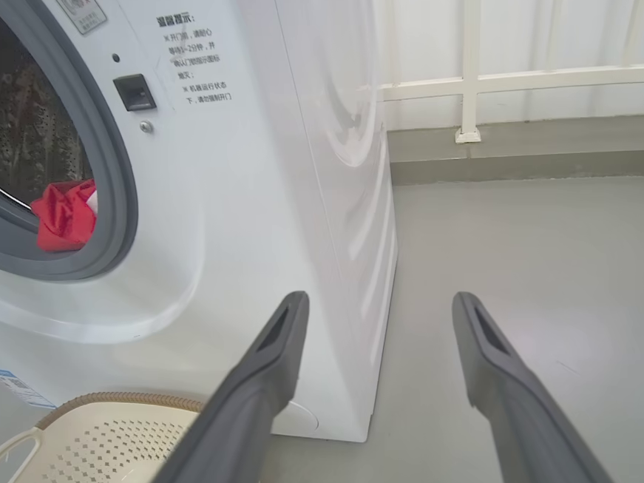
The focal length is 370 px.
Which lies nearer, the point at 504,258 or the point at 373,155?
the point at 373,155

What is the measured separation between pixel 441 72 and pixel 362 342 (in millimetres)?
965

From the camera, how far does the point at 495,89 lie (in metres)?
1.055

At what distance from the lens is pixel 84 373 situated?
520 mm

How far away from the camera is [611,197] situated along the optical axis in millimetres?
866

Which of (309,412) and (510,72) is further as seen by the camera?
(510,72)

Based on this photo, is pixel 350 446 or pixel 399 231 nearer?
pixel 350 446

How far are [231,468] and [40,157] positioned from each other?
30.16 inches

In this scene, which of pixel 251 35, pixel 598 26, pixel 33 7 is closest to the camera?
pixel 251 35

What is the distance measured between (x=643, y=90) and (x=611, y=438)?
114.4 cm

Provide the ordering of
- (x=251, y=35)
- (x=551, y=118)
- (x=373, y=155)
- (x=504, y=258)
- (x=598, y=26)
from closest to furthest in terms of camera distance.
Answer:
(x=251, y=35) < (x=373, y=155) < (x=504, y=258) < (x=598, y=26) < (x=551, y=118)

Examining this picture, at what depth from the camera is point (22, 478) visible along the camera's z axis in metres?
0.447

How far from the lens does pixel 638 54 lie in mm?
928

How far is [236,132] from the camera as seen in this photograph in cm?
24.6

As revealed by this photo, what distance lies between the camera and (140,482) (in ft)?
1.717

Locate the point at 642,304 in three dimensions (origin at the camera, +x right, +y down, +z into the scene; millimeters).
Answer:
(585, 112, 580)

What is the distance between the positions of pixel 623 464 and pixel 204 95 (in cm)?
61.2

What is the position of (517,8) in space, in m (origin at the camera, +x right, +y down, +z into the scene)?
(0.533, -0.640, 0.973)

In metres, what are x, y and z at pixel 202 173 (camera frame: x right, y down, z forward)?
(-0.083, -0.047, 0.272)

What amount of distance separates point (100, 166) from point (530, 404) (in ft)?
1.116

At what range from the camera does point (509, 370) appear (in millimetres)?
71

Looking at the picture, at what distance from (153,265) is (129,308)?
0.090 m

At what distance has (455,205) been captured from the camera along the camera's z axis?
98.8cm
